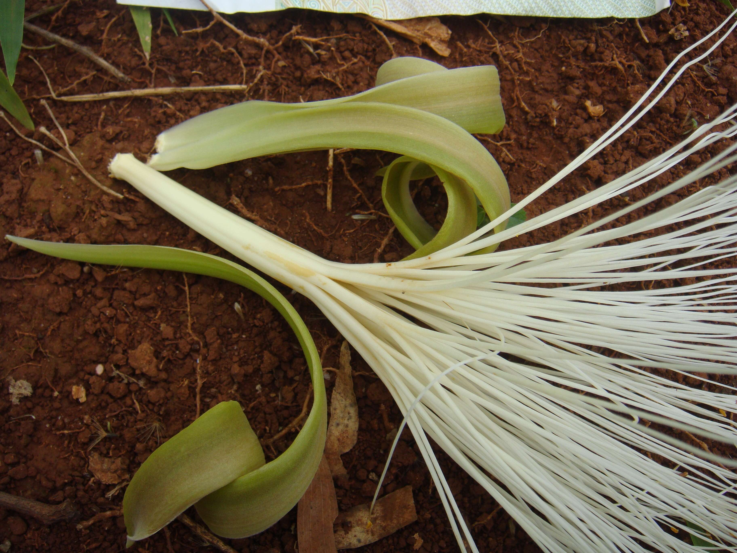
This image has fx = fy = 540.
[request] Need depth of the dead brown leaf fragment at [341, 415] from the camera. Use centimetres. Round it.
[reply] 13 centimetres.
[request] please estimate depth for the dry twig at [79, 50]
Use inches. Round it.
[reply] 6 inches.
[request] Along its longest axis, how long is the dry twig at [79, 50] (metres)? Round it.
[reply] 0.03 metres.
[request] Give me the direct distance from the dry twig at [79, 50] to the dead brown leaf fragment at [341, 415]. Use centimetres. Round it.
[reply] 12 centimetres.
